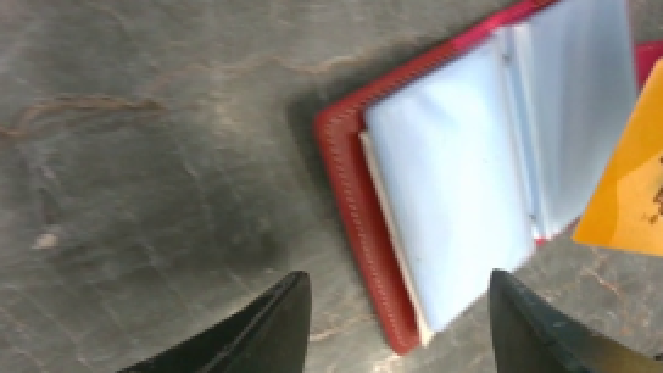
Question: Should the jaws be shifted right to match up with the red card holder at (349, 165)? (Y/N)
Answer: N

